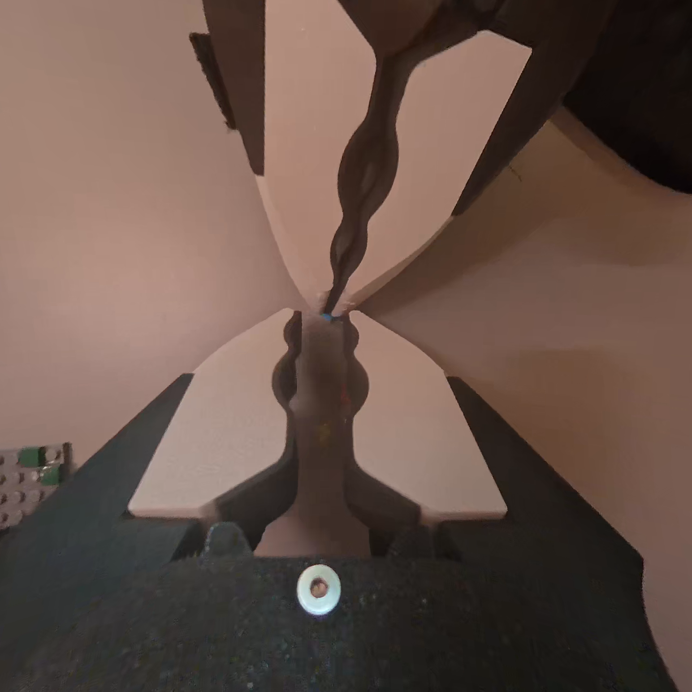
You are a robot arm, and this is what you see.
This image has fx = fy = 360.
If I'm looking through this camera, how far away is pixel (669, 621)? 6.2 inches
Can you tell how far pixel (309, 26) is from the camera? 3.1 inches
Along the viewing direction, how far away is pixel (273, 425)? 3.1 inches
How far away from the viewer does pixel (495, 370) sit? 6.2 inches
